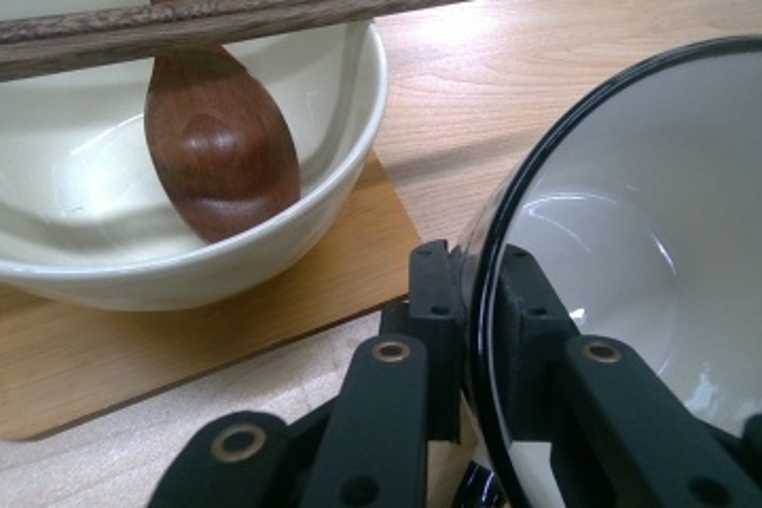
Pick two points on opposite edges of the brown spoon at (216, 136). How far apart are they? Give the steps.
Actual span ~ 4.0 cm
Endpoints: (152, 163), (280, 111)
Span in pixels = sqrt((280 - 152)**2 + (163 - 111)**2) = 138 px
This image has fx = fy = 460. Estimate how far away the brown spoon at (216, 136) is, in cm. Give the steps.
Distance from the camera = focal length * actual span / span in pixels = 460 * 4.0 / 138 = 13.3 cm
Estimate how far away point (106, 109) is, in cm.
15.5
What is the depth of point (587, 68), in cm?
24.9
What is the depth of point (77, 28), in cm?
9.9
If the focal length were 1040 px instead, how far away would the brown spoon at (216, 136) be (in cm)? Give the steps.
Distance from the camera = focal length * actual span / span in pixels = 1040 * 4.0 / 138 = 30.1 cm
